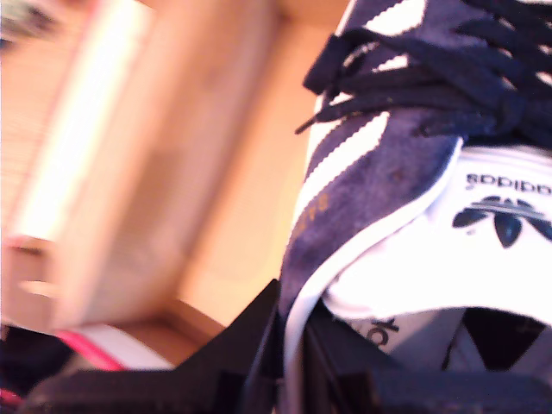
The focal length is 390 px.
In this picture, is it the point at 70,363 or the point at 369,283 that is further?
the point at 70,363

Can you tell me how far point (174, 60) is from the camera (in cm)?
31.9

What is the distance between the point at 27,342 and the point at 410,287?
0.343m

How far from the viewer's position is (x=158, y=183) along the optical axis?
1.138ft

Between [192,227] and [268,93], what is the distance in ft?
0.517

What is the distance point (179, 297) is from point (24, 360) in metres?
0.135

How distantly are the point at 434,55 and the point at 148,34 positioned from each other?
449 mm

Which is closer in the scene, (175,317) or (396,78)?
(396,78)

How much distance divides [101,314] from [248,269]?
0.433 ft

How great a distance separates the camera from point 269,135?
1.303 ft

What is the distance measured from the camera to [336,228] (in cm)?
9.4

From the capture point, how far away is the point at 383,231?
89 mm

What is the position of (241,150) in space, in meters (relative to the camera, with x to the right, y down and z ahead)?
(-0.041, -0.059, 0.406)

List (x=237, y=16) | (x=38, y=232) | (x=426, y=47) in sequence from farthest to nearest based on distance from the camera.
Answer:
(x=38, y=232)
(x=237, y=16)
(x=426, y=47)

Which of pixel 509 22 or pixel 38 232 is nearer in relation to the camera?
pixel 509 22

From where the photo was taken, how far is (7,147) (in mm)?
543

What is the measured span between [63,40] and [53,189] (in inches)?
9.39

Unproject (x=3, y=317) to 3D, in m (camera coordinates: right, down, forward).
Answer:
(-0.226, 0.091, 0.321)

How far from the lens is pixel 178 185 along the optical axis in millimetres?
367

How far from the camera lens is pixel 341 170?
106 mm

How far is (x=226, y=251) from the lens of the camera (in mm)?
386

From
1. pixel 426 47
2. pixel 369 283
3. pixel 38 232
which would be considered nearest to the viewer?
pixel 369 283

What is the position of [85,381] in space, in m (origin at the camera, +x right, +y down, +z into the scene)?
(-0.027, 0.025, 0.055)
